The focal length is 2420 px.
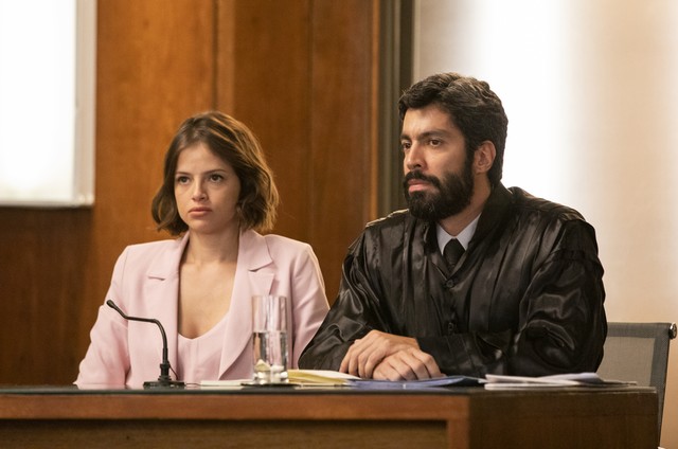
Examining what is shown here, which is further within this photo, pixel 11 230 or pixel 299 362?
pixel 11 230

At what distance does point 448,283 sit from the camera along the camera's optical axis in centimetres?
615

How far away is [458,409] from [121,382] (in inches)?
138

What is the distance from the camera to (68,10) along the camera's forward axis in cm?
978

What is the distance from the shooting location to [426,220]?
637 centimetres

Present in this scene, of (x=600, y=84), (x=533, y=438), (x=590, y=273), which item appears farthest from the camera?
(x=600, y=84)

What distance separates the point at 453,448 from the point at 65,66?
240 inches

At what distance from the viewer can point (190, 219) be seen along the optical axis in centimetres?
741

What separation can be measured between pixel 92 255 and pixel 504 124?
3.53m

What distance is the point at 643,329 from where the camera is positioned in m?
6.42

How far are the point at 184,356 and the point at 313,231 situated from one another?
8.94 ft

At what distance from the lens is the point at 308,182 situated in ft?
32.1

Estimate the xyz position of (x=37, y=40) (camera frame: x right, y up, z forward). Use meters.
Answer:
(-1.22, 0.74, 9.79)

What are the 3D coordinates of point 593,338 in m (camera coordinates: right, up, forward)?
(0.60, -0.27, 5.68)

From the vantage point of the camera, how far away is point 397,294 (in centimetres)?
638

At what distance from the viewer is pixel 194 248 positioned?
24.9ft

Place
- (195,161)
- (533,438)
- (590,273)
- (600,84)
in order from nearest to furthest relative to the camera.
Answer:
(533,438) → (590,273) → (195,161) → (600,84)

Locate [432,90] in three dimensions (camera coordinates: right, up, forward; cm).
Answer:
(24, 35, 630)

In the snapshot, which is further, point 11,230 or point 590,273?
point 11,230

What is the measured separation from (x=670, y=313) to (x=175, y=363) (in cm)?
231

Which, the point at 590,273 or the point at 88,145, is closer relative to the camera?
the point at 590,273

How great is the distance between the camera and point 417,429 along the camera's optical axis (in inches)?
157

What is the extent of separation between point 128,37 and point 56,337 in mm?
1247
